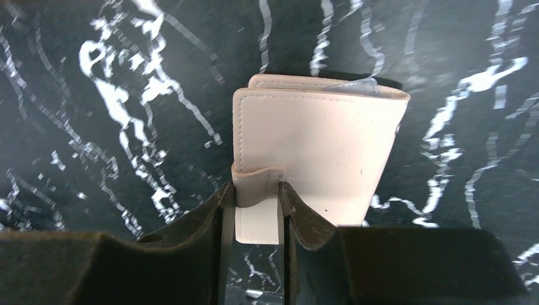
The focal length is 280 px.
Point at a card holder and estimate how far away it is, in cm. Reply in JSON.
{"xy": [315, 133], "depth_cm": 13.2}
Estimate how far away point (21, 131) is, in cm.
19.5
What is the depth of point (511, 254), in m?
0.173
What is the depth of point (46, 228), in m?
0.261
